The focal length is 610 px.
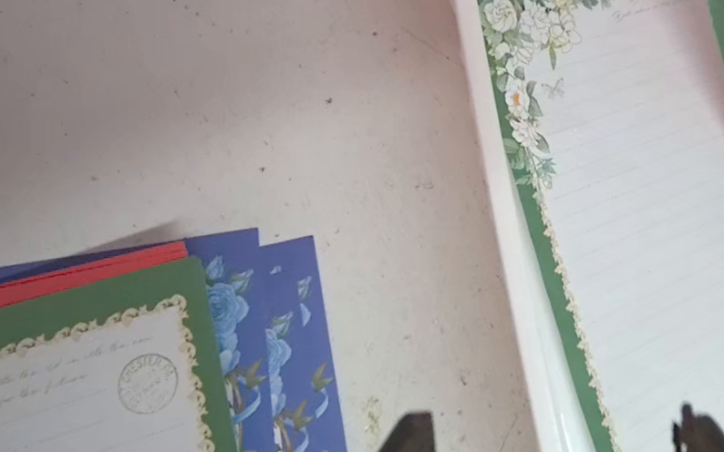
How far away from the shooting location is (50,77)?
269mm

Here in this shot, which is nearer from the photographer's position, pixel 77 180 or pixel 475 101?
pixel 475 101

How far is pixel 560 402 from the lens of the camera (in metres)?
0.270

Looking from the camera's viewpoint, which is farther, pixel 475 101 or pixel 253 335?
pixel 253 335

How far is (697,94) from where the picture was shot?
0.276 meters

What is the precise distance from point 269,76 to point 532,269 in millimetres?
137

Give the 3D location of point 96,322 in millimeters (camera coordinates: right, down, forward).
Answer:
(-87, 28, 263)

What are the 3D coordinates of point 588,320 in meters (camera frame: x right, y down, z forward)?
(0.102, 0.041, 0.272)

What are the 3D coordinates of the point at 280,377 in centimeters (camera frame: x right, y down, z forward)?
(-2.6, 5.2, 26.8)

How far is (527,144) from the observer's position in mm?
272

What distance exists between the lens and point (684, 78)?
0.276 meters

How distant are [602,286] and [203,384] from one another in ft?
0.534

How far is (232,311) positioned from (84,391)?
50 millimetres

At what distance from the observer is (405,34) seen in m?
0.274

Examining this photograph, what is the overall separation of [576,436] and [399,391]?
79mm

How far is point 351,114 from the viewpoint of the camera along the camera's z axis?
27.3cm

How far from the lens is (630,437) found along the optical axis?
0.271 m

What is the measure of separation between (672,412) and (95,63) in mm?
279

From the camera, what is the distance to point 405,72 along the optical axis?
10.77 inches

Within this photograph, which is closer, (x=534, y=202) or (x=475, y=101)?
(x=475, y=101)

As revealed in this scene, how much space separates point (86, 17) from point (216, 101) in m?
0.055
